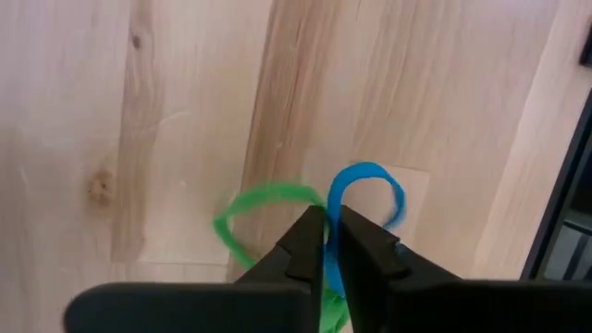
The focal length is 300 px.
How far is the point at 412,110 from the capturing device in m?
0.138

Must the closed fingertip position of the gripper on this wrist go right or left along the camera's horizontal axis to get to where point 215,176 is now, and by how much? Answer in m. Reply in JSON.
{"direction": "left", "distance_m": 0.044}

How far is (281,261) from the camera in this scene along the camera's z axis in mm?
64

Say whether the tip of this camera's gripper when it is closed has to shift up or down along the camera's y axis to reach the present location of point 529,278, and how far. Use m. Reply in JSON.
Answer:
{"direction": "down", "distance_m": 0.051}

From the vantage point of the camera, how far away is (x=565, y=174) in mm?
176

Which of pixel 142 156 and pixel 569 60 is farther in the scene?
pixel 569 60

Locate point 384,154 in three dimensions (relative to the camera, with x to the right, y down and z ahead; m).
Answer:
(0.040, -0.007, 0.140)

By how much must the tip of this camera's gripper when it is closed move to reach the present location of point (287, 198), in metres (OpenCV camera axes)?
(-0.015, -0.006, 0.023)

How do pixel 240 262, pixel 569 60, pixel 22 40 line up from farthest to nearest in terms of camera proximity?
pixel 569 60
pixel 240 262
pixel 22 40

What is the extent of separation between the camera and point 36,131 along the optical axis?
0.333 ft

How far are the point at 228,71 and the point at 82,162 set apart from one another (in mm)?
63

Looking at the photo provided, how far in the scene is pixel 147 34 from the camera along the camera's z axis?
0.103 metres

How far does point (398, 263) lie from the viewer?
0.064 m

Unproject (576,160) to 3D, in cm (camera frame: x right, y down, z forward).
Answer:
(16.5, -0.5, 17.6)

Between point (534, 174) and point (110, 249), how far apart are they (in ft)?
0.714

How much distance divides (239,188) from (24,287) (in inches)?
3.47

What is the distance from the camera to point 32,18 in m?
0.094

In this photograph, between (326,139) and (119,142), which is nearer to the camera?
(119,142)

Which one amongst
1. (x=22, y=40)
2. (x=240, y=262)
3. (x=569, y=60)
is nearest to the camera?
(x=22, y=40)

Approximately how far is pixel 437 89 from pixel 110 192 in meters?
0.146

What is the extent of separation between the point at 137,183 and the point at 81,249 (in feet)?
0.111

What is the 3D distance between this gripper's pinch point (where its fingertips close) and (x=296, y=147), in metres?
0.035

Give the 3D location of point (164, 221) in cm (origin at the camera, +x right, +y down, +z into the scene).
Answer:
(-5.4, 2.1, 12.1)

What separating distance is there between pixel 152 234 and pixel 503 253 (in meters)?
0.194

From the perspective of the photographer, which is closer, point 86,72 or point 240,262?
point 86,72

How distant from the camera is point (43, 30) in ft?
0.313

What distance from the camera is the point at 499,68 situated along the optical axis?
146 mm
